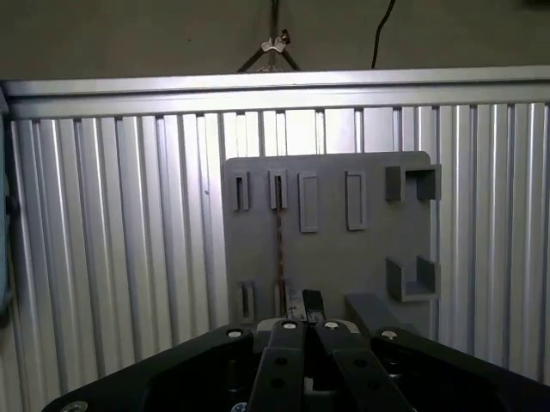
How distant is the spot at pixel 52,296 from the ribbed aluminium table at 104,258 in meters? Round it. Straight line: 0.07 m.
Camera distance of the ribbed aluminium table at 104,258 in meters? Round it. Somewhere near 0.34 m.
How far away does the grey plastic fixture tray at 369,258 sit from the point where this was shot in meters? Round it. Roughly 0.34 m from the viewpoint.
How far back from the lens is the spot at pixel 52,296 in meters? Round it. That's 0.34 m.
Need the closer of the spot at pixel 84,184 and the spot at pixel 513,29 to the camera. The spot at pixel 84,184 is closer.
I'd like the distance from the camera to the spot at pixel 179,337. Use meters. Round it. That's 0.35 m.
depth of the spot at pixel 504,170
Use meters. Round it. Around 0.35 m.
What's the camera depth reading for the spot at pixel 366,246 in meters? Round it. Around 0.34 m.
